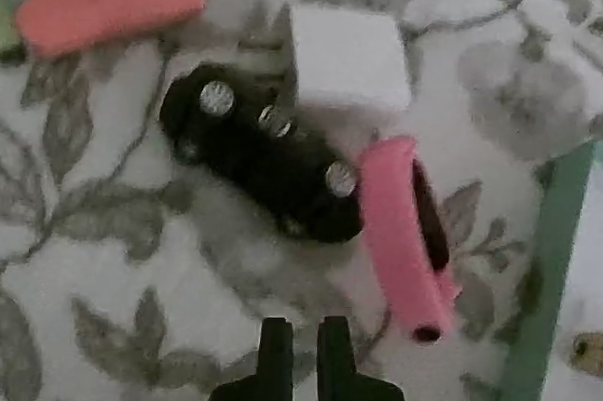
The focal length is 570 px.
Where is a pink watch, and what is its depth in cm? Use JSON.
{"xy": [403, 238], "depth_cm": 16.1}
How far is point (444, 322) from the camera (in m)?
0.169
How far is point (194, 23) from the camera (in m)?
0.206
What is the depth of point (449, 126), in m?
0.230
